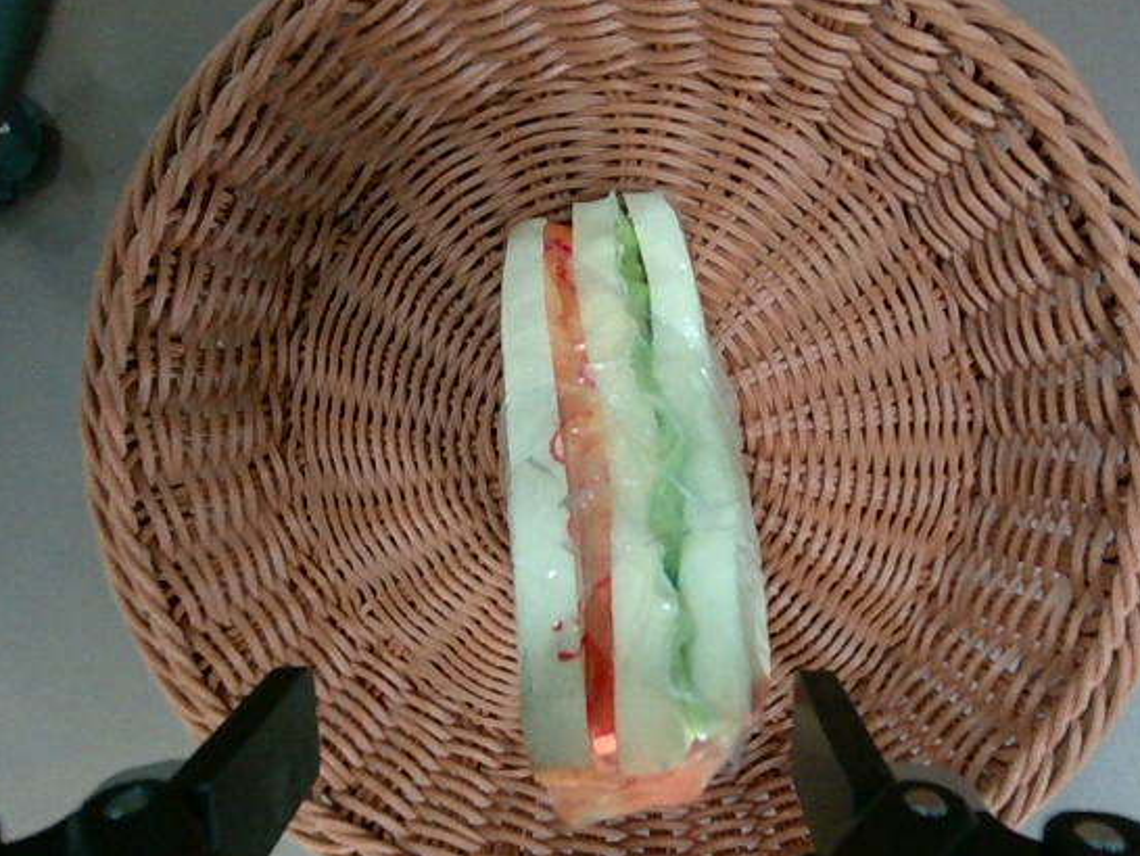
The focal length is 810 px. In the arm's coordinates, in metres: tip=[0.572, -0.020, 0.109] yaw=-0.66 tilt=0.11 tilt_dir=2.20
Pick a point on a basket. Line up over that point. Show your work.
Basket: pixel (942, 287)
Spot straight below the gripper: (561, 681)
Error right in the image ≈ 0.098 m
Error up in the image ≈ 0.080 m
Image right, in the arm's axes = (cos(yaw), sin(yaw)) = (cos(-0.66), sin(-0.66)) = (0.790, -0.613)
Image up, in the arm's axes = (-sin(yaw), cos(yaw)) = (0.613, 0.790)
Move = error right × image right + error up × image up = 0.098 × (0.790, -0.613) + 0.080 × (0.613, 0.790) = (0.126, 0.003) m
Goal = tip + move = (0.572, -0.020) + (0.126, 0.003) = (0.698, -0.017) m
Distance to move = √(0.126² + 0.003²) = 0.126 m
Already lined up (within 0.02 m)? 0.126 ≥ 0.02, so no
